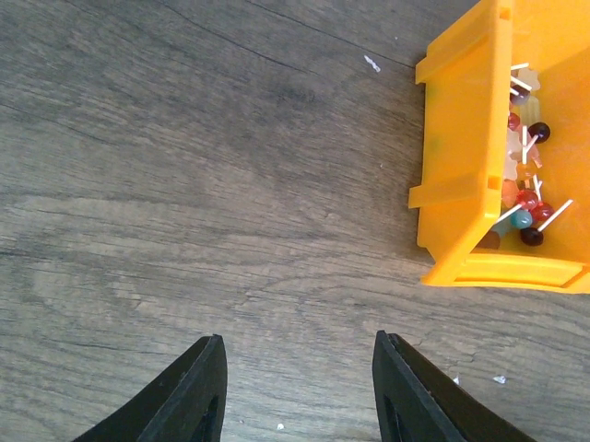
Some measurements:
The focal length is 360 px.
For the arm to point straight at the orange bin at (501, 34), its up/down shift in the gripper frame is 83 mm up.
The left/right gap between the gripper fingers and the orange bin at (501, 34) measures 102 mm to the right.
